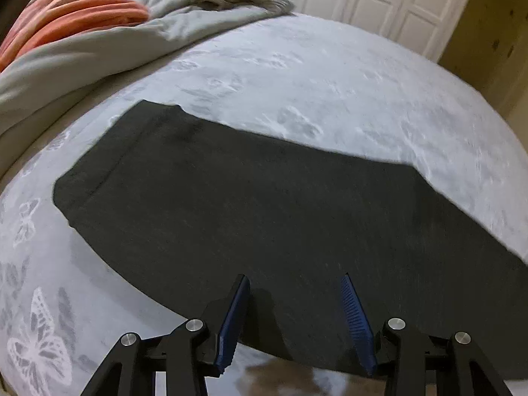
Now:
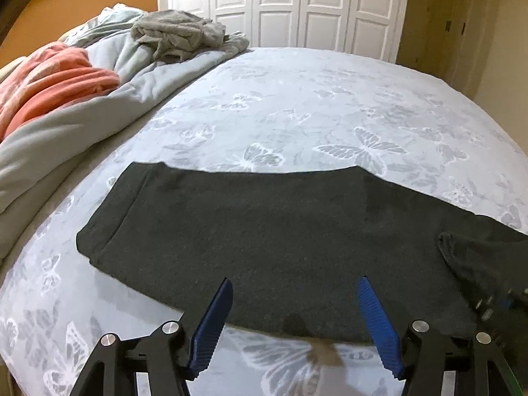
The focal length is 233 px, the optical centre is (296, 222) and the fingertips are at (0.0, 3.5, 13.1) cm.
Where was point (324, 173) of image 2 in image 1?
[369, 162]
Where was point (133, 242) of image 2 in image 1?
[120, 205]
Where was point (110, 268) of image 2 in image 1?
[87, 233]
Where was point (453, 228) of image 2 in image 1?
[487, 259]
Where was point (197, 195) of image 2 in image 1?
[213, 156]
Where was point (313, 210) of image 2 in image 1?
[352, 206]
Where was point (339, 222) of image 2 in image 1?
[379, 228]
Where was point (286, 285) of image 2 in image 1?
[310, 297]
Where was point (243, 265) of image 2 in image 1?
[258, 263]
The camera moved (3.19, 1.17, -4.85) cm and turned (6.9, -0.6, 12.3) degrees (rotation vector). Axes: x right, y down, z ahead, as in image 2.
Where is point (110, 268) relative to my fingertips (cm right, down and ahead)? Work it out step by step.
Same point in image 1: (87, 233)
Lens distortion: large, but it mostly cancels out here
Without the rotation = (87, 233) rotated by (-6.9, 0.6, -12.3) degrees = (97, 306)
Parallax in y = 306 - 268 = 38 px
Pixels from centre = 306 - 222 = 84 px
Depth = (focal length * move down - pixels from centre * move ahead) / parallax = (233 * 1.17 - 84 * (-4.85)) / 38 = (272.61 - (-407.4)) / 38 = 680.01 / 38 = 17.9 cm
Right of the camera ≈ -19.2 cm
Down from the camera ≈ 4.7 cm
From the fingertips = (right, down, depth) - fingertips = (-19.2, 4.7, 17.9) - (0.0, 3.5, 13.1) = (-19.2, 1.2, 4.8) cm
Between the fingers? no
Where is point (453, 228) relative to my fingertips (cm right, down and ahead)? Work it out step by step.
Same point in image 1: (487, 259)
Lens distortion: too large to triangulate
Depth by eye ≈ 24.6 cm
Right of the camera ≈ 19.9 cm
Down from the camera ≈ 0.7 cm
From the fingertips = (right, down, depth) - fingertips = (19.9, 0.7, 24.6) - (0.0, 3.5, 13.1) = (19.9, -2.8, 11.5) cm
Between the fingers? no
